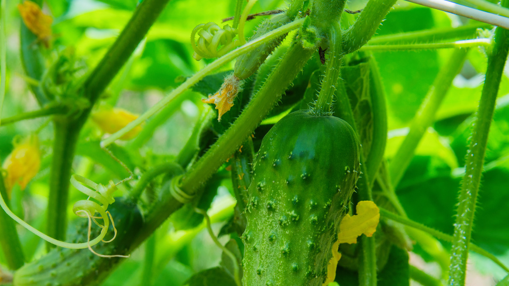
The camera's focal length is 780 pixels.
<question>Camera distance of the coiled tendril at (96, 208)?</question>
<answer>About 32.5 centimetres.</answer>
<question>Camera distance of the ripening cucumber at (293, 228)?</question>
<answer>About 29.8 centimetres.</answer>
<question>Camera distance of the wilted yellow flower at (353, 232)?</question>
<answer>About 33.9 centimetres.</answer>
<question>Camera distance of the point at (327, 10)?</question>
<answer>About 29.4 centimetres.</answer>
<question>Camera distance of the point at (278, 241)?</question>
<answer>About 29.9 centimetres.</answer>
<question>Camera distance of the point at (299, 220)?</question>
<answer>About 29.8 centimetres.</answer>
